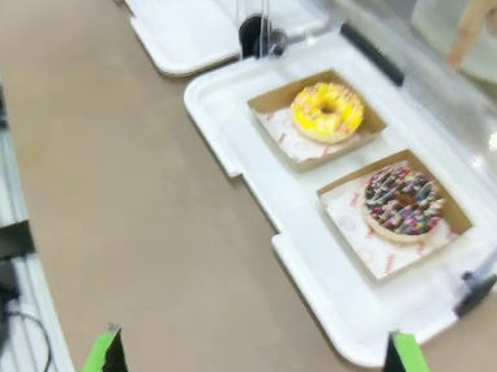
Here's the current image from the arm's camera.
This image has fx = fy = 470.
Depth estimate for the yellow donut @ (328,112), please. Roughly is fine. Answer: Estimated at 62 cm.
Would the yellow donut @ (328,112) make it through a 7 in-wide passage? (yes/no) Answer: Yes.
